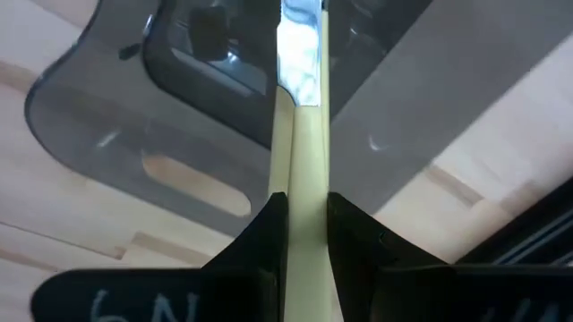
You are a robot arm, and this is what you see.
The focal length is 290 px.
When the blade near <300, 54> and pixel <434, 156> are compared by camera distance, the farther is pixel <434, 156>.
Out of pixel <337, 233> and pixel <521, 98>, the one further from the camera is pixel <521, 98>.
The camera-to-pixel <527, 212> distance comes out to 257 millimeters.
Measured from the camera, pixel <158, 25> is 159 millimeters away.
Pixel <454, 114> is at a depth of 201 millimeters.
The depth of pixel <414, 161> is 221 millimeters.
